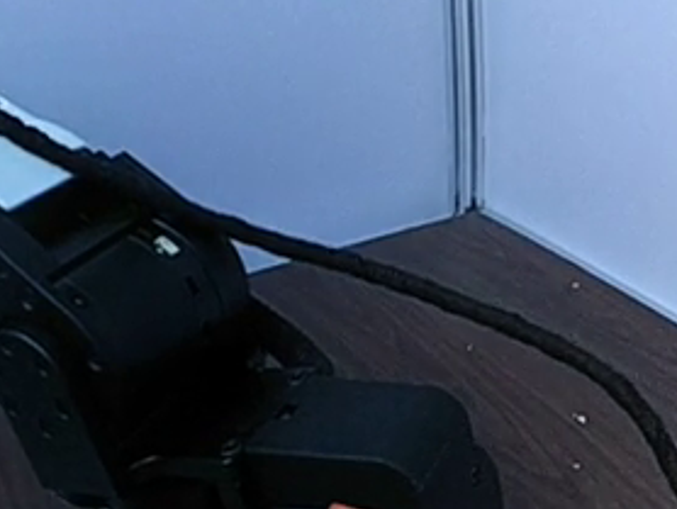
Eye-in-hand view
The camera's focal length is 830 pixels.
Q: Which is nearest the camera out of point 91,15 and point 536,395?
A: point 536,395
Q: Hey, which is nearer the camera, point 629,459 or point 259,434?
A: point 259,434
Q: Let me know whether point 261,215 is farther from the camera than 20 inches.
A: yes
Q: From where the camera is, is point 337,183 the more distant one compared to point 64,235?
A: yes
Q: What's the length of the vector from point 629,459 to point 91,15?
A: 23.2 inches
